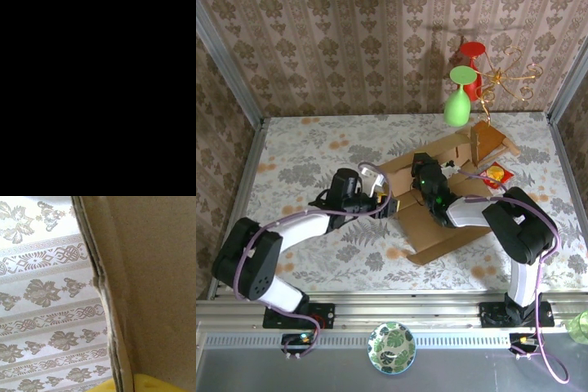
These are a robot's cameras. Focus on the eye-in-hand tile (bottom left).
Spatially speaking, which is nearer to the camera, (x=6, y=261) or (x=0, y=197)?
(x=0, y=197)

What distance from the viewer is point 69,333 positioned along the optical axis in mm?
525

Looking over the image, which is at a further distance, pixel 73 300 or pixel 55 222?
pixel 73 300

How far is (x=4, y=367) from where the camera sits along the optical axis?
0.570 metres

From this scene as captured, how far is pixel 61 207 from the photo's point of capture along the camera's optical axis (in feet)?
1.213

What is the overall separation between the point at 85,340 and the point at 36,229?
0.923 ft

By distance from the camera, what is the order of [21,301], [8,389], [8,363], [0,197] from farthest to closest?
[8,389] → [8,363] → [21,301] → [0,197]

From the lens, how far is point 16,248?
0.405 metres

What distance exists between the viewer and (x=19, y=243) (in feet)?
1.313

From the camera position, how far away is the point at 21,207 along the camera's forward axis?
36.8 centimetres

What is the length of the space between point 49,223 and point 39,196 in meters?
0.042

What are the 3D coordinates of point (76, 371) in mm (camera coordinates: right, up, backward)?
(-59, -217, -603)

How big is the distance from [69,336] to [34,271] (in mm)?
180

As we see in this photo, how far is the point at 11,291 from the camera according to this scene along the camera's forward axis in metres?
0.453

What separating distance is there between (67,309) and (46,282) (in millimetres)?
77

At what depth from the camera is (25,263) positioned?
42.1 cm

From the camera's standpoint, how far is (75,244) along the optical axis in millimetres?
405

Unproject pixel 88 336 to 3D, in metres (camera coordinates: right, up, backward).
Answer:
(-0.022, -0.104, -0.532)

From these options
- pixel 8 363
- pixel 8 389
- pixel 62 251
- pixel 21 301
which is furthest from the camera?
pixel 8 389

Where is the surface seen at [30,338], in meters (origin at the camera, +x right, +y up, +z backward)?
(-0.155, -0.105, -0.524)

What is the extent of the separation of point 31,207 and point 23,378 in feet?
1.448

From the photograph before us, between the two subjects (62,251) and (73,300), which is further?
(73,300)

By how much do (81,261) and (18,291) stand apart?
0.461 feet
